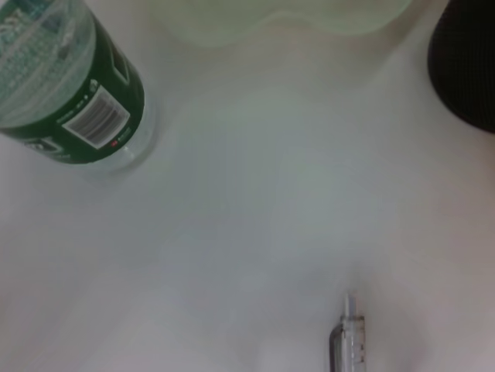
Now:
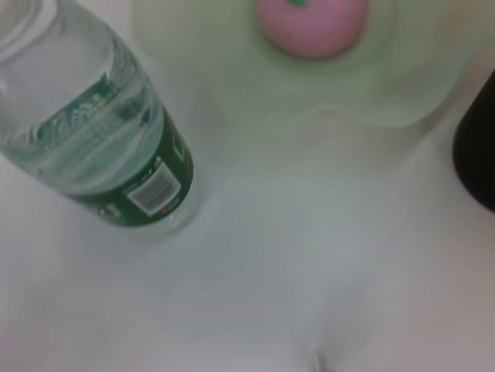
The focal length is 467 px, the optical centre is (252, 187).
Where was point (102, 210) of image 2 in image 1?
[40, 145]
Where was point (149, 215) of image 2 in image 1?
[97, 148]
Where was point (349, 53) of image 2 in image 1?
out of view
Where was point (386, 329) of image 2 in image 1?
[358, 253]
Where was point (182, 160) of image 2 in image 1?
[127, 84]
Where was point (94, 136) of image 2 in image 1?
[7, 55]
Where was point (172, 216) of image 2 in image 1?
[124, 149]
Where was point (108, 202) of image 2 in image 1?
[44, 135]
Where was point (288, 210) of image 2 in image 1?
[253, 136]
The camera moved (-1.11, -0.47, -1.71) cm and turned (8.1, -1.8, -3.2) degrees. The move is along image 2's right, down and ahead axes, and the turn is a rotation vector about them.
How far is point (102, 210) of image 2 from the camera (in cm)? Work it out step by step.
Match in image 1: (40, 145)
Lens distortion: small
Corrected for the turn = (40, 145) rotated by (-8.1, 1.8, 3.2) degrees = (59, 200)
Disparity in x = 59 - 102 = -43 px
Pixels from centre = 59 - 252 = -193 px
Depth = (focal length × move right - pixels from centre × move ahead) / disparity = (467 × (-1.11) - (-193) × (-1.71)) / (-43) = (-518.37 - 330.03) / (-43) = -848.4 / (-43) = 19.7 cm
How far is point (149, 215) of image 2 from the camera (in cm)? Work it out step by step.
Match in image 1: (97, 148)
Lens distortion: small
Corrected for the turn = (97, 148) rotated by (-8.1, 1.8, 3.2) degrees = (114, 206)
Disparity in x = 114 - 149 = -35 px
Pixels from centre = 114 - 252 = -138 px
Depth = (focal length × move right - pixels from centre × move ahead) / disparity = (467 × (-1.11) - (-138) × (-1.71)) / (-35) = (-518.37 - 235.98) / (-35) = -754.35 / (-35) = 21.6 cm
